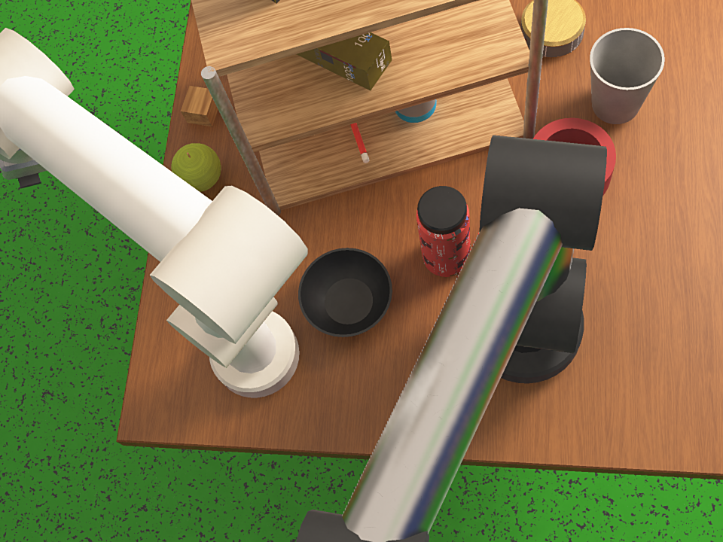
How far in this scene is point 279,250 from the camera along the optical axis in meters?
0.696

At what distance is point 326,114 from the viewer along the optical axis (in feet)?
3.611

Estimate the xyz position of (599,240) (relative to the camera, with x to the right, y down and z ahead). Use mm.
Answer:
(298, -38, 1188)

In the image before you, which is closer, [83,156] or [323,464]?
[83,156]

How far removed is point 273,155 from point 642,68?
0.492 metres

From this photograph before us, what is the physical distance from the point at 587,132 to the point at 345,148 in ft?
1.028

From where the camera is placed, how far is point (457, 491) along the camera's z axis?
1710 mm

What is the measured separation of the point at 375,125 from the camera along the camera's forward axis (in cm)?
127.2

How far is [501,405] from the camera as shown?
44.38 inches

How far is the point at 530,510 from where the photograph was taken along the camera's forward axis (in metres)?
1.683

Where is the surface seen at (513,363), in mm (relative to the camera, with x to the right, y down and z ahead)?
(177, 108, 1108)

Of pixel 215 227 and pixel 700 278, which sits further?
pixel 700 278

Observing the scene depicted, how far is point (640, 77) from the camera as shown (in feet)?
4.014

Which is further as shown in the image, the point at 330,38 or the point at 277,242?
the point at 330,38

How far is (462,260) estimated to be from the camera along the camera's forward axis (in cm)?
115.4

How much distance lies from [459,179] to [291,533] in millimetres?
803

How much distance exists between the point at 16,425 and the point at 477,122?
1137 millimetres
